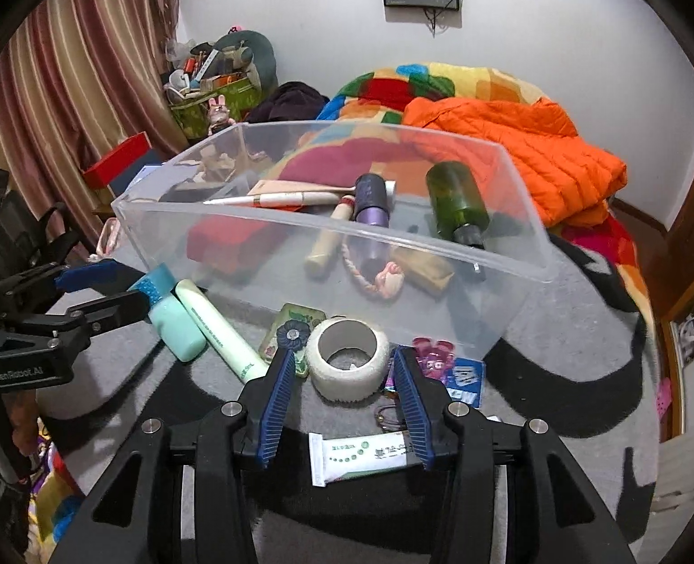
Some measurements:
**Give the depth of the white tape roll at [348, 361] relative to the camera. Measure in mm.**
Approximately 140 mm

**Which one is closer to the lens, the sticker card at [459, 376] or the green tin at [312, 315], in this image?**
The sticker card

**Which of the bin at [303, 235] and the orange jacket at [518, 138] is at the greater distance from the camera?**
The orange jacket

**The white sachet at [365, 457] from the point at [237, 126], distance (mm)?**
Approximately 297 mm

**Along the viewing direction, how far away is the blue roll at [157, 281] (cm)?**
Approximately 15.7 cm

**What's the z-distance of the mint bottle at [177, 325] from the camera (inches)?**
Approximately 5.7 in

